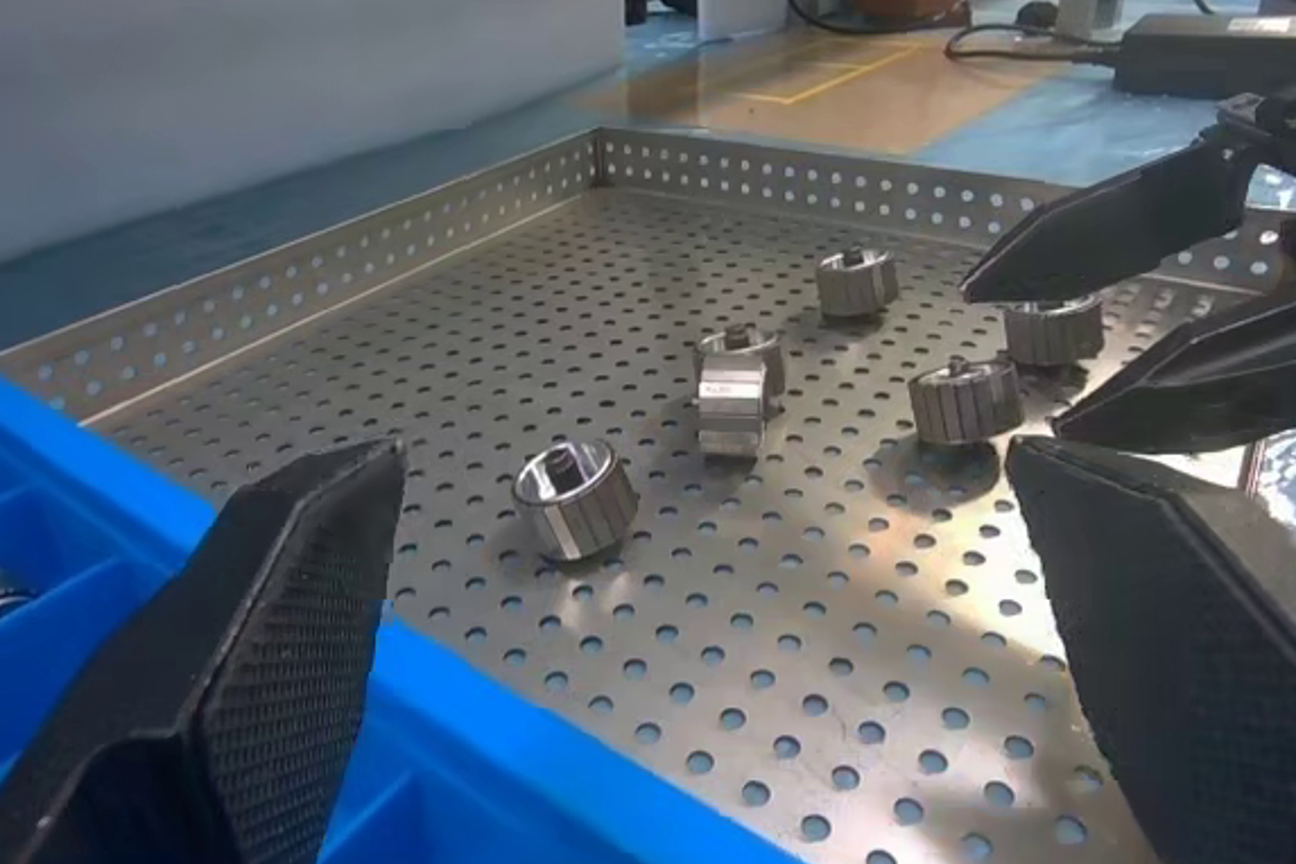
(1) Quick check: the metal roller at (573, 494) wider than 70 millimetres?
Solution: nope
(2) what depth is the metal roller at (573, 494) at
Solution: about 26.0 centimetres
